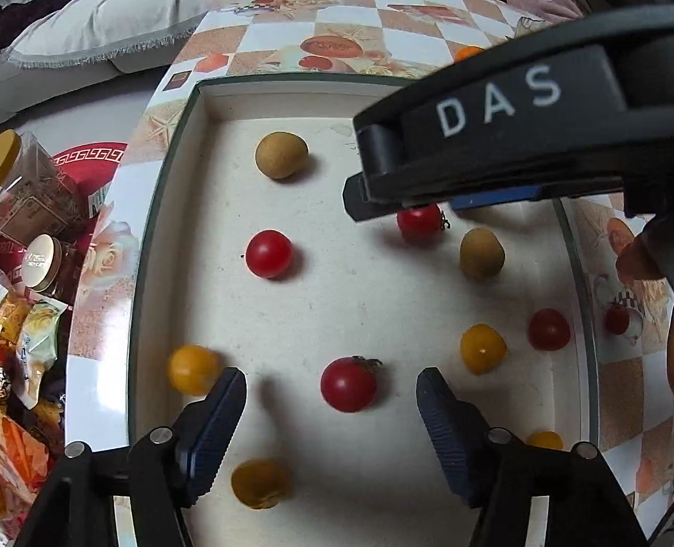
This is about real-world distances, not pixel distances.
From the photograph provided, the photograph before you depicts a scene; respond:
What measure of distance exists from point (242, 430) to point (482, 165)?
0.14 metres

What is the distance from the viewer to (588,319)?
0.12 meters

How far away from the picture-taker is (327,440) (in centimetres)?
12.6

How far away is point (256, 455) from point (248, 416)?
18 millimetres

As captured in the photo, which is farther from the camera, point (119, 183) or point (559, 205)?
point (119, 183)

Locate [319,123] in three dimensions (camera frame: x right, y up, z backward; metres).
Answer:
(-0.010, 0.096, -0.187)

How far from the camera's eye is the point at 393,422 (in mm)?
130

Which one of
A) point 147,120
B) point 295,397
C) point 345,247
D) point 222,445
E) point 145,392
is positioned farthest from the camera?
point 147,120

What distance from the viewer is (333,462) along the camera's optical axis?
0.401 ft

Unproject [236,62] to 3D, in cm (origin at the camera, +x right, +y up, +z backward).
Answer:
(-8.2, 17.8, -21.4)

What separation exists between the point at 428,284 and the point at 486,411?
0.07 meters

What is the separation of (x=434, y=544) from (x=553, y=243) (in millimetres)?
173

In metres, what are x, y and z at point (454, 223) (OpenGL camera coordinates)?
(0.066, 0.028, -0.168)

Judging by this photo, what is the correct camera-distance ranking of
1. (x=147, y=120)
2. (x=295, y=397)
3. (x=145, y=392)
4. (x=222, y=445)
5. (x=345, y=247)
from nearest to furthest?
(x=222, y=445), (x=145, y=392), (x=295, y=397), (x=345, y=247), (x=147, y=120)

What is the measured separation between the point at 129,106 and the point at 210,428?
132.0 centimetres

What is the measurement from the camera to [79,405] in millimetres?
121

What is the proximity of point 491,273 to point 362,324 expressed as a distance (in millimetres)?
67

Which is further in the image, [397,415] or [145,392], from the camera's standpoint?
[397,415]

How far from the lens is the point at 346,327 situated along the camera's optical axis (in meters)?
0.14

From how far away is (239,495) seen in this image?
0.323ft

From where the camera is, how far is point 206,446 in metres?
0.07

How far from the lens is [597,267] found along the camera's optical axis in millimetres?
175
